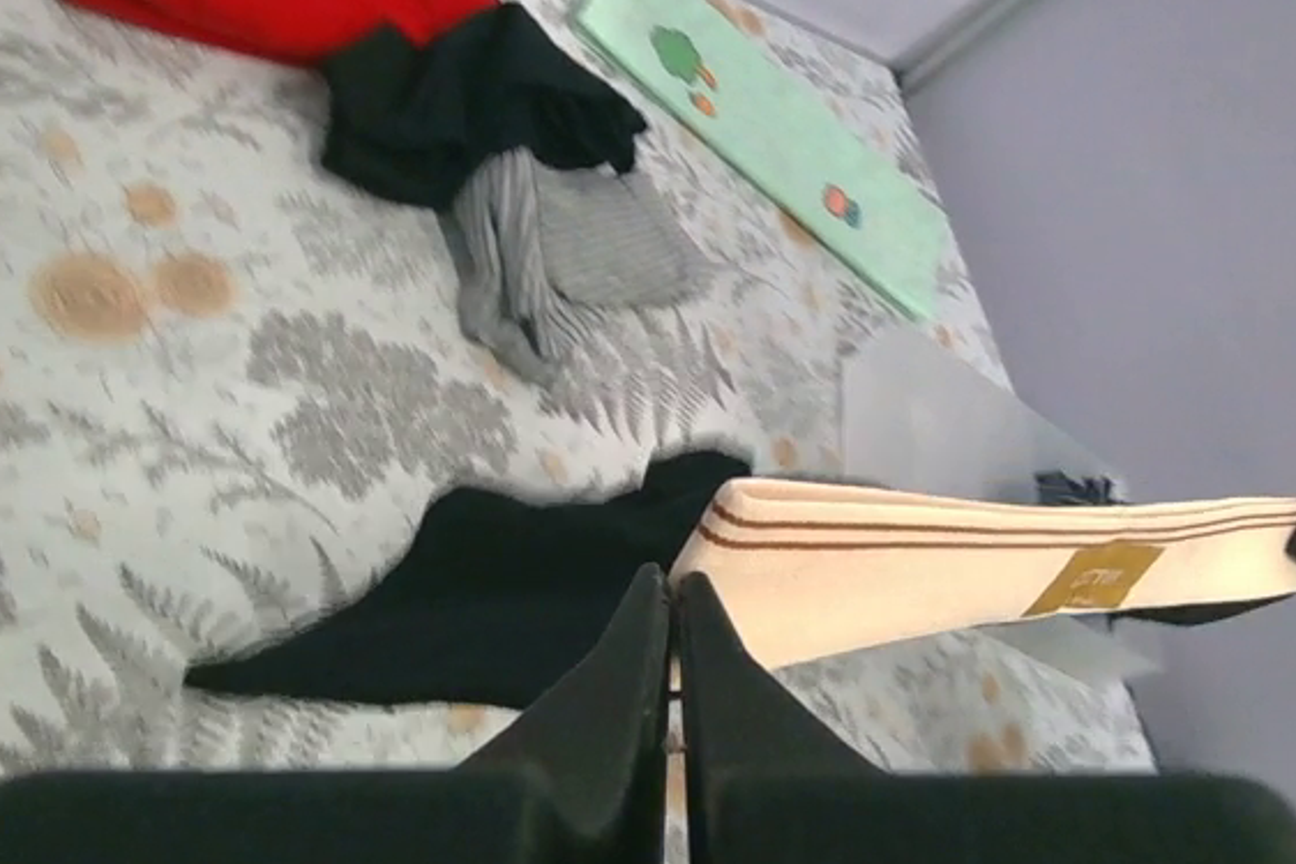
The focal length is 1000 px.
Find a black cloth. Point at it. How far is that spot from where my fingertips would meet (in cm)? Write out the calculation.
Where the fingertips would meet: at (677, 583), depth ~ 14.9 cm
Black cloth: at (446, 102), depth ~ 48.2 cm
Forward = object depth - fingertip depth = 48.2 - 14.9 = 33.3 cm
Right of the fingertips ~ -11.8 cm
Down from the fingertips ~ -19.2 cm
Distance = sqrt(forward**2 + right**2 + down**2) = sqrt(33.3**2 + (-11.8)**2 + (-19.2)**2) = 40.2 cm
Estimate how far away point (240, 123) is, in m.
0.459
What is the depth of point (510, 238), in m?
0.495
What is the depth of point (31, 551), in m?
0.336
